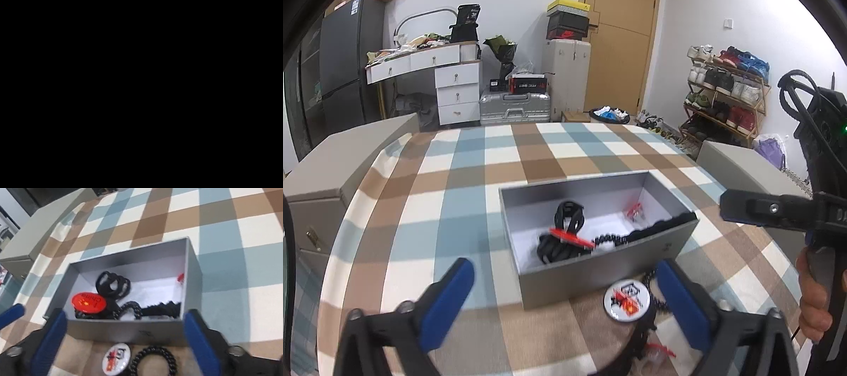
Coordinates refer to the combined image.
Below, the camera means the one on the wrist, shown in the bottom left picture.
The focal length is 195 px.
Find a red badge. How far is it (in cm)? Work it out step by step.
Location: (88, 301)
Opposite edges: (71, 303), (106, 303)
Size in the image = 106 - 71 = 35 px
Actual size: about 4.3 cm
Distance = focal length * actual size / size in the image = 195 * 4.3 / 35 = 24.0 cm
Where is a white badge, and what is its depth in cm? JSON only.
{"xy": [116, 357], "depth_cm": 20.0}
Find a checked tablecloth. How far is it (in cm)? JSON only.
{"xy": [263, 230], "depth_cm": 22.1}
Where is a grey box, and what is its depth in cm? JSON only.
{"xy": [127, 332], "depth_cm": 18.2}
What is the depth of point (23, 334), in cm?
33.4
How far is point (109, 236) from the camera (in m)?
0.42
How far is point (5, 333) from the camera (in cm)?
37.3
